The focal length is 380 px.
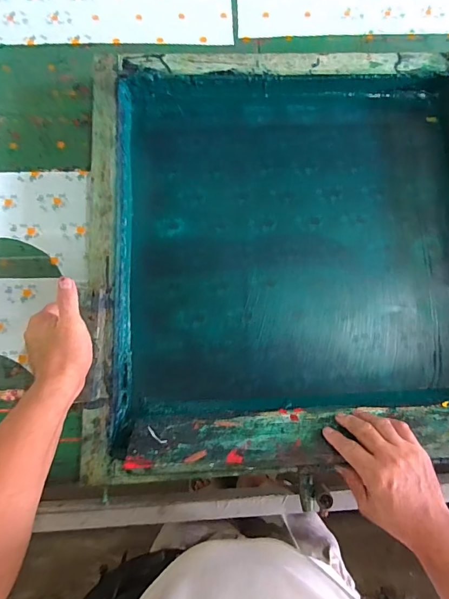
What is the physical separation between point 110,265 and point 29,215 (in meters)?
0.189

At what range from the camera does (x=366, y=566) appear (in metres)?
1.281

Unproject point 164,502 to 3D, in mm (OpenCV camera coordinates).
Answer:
(-75, 275, 523)

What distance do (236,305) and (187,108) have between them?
351mm

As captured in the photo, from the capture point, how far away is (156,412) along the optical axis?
557mm

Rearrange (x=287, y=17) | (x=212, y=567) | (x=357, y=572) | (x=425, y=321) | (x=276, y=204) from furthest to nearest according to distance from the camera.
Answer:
(x=357, y=572), (x=287, y=17), (x=276, y=204), (x=425, y=321), (x=212, y=567)

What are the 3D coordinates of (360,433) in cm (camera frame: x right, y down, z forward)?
(17.1, 16.5, 44.7)

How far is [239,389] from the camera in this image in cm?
57.3

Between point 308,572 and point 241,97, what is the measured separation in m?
0.688

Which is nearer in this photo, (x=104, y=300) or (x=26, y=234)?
(x=104, y=300)

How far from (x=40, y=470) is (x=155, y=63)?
624mm

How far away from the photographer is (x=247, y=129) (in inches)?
26.52

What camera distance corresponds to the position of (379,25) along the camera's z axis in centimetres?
70.4

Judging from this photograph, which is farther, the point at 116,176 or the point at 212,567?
the point at 116,176

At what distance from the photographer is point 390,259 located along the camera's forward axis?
23.40 inches

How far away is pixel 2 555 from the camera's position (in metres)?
0.366

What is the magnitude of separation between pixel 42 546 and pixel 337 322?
139.9 cm

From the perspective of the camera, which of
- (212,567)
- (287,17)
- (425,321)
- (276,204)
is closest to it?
(212,567)

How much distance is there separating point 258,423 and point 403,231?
1.267 feet

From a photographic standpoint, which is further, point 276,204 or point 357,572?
point 357,572

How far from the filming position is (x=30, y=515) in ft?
1.308

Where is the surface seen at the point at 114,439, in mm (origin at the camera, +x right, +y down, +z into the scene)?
(-143, 192, 541)

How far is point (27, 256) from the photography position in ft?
2.165
